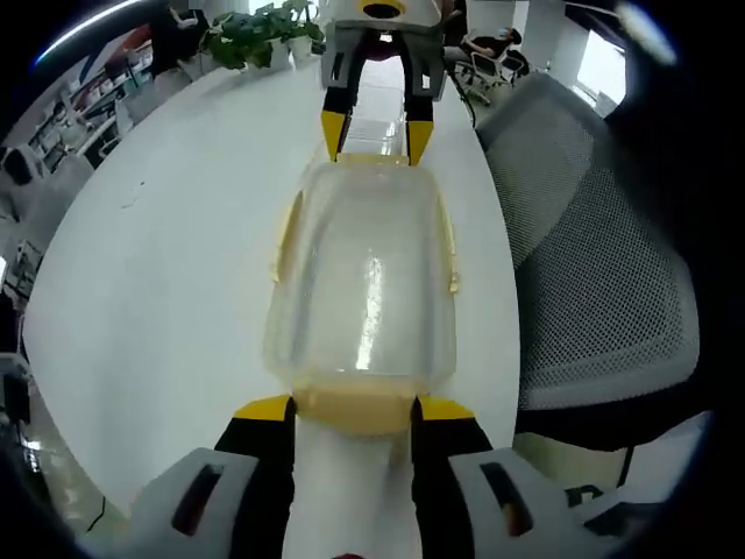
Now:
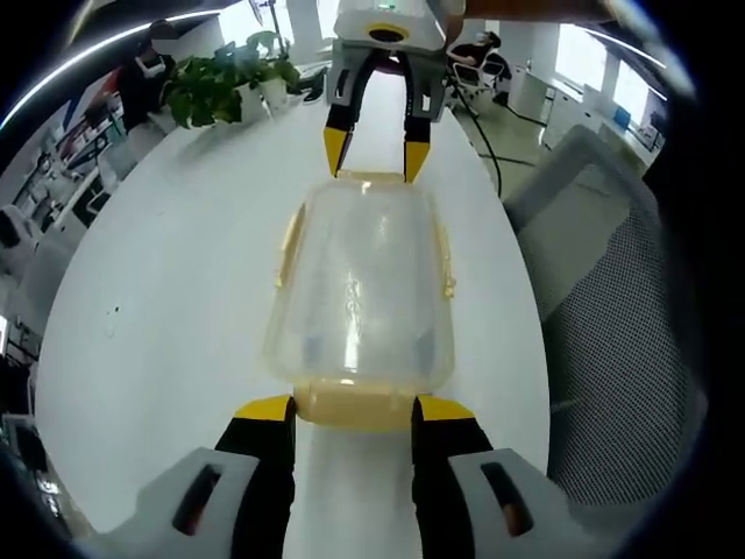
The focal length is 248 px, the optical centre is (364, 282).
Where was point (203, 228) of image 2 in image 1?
[233, 127]
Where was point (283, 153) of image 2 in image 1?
[304, 87]
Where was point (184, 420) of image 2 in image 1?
[184, 238]
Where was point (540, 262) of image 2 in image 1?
[502, 166]
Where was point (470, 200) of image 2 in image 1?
[447, 122]
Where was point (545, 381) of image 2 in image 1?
[500, 227]
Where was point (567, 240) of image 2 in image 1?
[523, 148]
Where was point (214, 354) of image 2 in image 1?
[229, 188]
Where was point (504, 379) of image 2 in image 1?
[461, 213]
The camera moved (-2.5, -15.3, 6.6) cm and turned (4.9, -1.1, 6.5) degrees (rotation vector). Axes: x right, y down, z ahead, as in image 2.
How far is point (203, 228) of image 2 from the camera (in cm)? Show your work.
Same point in image 1: (233, 127)
Lens distortion: too large to triangulate
Estimated depth ≈ 31.5 cm
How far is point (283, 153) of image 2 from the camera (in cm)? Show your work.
Same point in image 1: (304, 87)
Lens distortion: too large to triangulate
Estimated depth ≈ 40.4 cm
